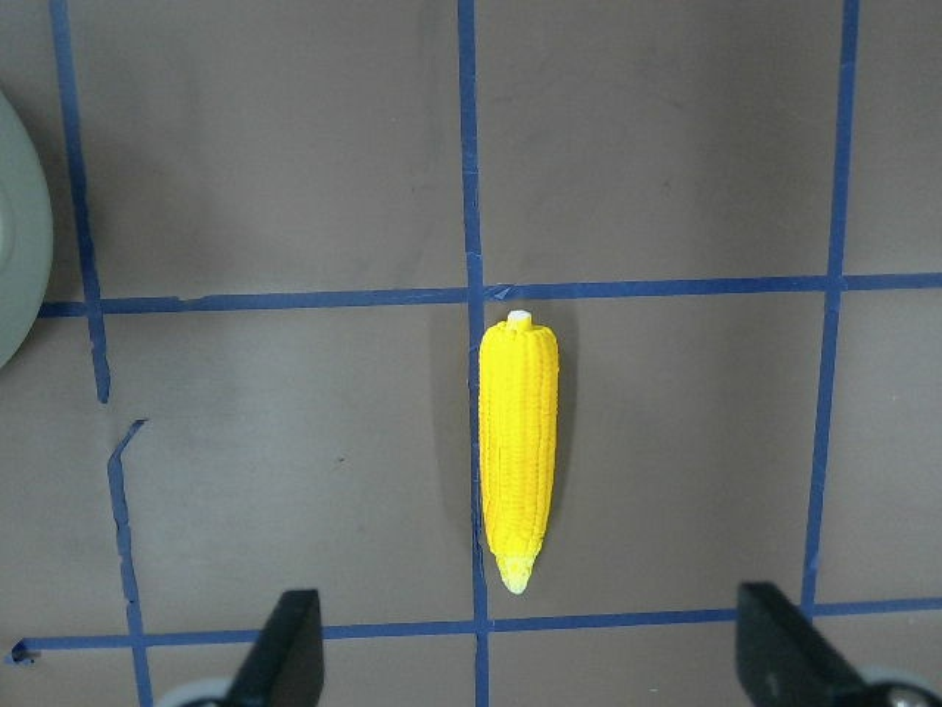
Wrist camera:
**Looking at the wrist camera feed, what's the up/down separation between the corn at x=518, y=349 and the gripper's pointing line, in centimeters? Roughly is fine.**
Up: 4 cm.

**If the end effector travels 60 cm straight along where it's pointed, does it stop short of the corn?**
No.

